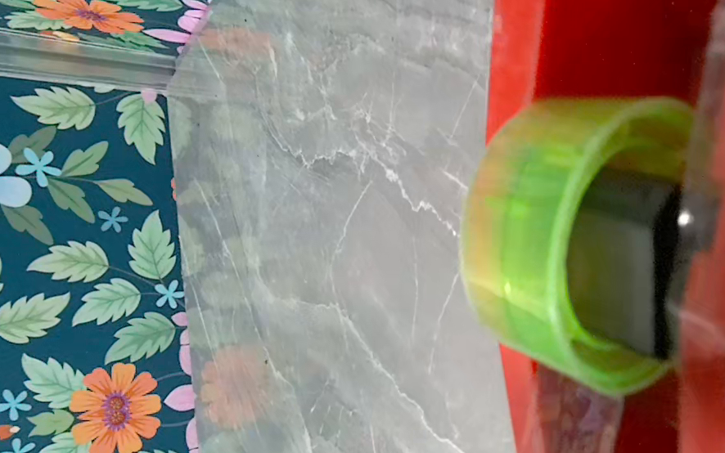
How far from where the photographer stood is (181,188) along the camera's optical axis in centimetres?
69.8

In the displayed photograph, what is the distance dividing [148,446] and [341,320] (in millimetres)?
561

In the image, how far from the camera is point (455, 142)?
0.698ft

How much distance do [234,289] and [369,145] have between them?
27.9 centimetres

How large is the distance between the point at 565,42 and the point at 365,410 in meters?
0.249

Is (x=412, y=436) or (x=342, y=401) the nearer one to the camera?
(x=412, y=436)

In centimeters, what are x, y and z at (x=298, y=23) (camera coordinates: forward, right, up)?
(35.7, -3.2, 11.1)

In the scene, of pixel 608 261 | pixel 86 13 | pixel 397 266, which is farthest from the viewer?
pixel 86 13

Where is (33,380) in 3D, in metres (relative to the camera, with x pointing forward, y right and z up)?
(0.736, -0.357, -0.169)

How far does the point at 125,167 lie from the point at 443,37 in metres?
0.650

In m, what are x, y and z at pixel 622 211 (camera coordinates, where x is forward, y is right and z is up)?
(0.059, 0.030, 0.002)

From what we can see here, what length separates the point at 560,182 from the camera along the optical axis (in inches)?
2.51

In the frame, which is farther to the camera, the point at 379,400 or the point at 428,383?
the point at 379,400

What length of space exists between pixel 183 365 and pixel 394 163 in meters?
0.625

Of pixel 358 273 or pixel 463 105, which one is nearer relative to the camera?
pixel 463 105

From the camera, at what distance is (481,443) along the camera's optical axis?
202 millimetres

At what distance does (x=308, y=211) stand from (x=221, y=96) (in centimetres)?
20.6

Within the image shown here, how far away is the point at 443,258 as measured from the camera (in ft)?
0.730

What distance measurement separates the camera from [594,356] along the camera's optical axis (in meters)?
0.067

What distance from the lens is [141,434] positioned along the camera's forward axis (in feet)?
2.529

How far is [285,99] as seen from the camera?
38.1 cm

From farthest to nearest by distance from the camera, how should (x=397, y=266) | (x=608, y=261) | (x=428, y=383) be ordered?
(x=397, y=266) > (x=428, y=383) > (x=608, y=261)

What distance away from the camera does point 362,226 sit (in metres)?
0.289
